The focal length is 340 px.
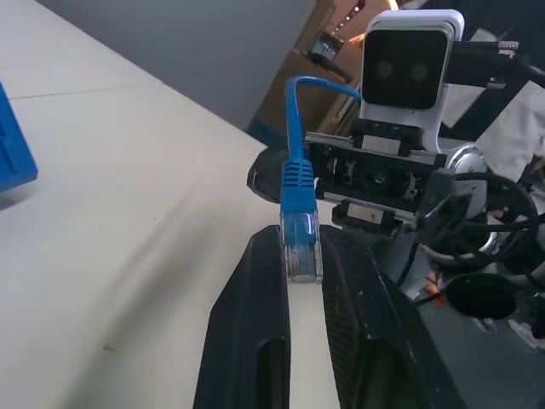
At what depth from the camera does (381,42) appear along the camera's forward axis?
0.160 meters

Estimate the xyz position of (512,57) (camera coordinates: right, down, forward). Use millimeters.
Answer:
(109, -67, 150)

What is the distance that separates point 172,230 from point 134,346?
0.387 ft

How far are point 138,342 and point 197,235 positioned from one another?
0.408 feet

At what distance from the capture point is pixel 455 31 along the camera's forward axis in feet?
0.496

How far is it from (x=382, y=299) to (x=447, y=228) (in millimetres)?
205

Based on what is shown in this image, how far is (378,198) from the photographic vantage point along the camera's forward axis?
173 millimetres

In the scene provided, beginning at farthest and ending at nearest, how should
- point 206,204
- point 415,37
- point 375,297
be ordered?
point 206,204, point 415,37, point 375,297

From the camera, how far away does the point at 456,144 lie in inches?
9.92

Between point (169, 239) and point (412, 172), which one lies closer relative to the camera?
point (412, 172)

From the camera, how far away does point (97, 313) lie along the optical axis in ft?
0.651

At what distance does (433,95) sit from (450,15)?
35mm

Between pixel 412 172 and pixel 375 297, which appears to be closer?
pixel 375 297

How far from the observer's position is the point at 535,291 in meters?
0.281

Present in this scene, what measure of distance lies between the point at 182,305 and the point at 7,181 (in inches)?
5.42

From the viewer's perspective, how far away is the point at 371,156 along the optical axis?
0.171 m

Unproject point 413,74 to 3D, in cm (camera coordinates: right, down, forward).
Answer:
(6.9, -6.4, 16.3)

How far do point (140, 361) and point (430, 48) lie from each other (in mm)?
222

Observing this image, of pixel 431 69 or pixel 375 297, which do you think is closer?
pixel 375 297

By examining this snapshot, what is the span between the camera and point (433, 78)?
0.528ft

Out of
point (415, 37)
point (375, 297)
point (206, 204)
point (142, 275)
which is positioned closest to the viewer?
point (375, 297)

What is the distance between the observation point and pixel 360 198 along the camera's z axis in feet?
0.584

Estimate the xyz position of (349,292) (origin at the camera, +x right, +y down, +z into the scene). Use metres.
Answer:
(0.015, 0.017, 0.066)
